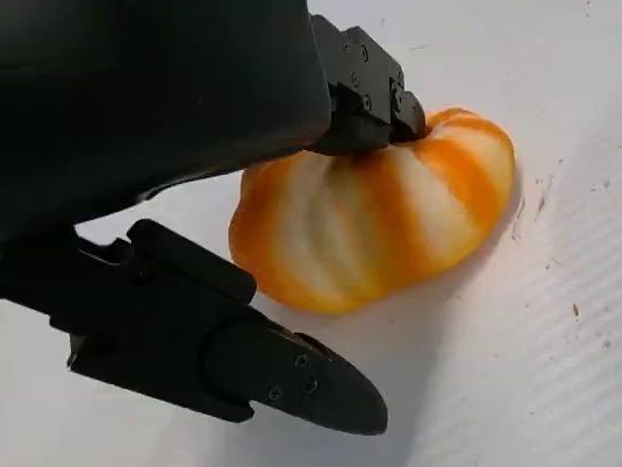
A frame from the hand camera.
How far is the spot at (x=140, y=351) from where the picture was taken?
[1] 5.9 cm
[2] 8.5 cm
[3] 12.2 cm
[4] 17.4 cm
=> [2] 8.5 cm
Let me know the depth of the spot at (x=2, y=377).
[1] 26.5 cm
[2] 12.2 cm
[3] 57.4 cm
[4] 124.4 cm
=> [1] 26.5 cm
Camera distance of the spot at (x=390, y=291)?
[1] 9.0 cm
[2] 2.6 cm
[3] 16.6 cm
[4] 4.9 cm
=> [3] 16.6 cm
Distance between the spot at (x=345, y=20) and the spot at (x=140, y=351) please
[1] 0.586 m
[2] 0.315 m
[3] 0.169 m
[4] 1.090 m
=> [2] 0.315 m
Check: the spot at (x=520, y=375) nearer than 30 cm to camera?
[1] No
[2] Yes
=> [2] Yes
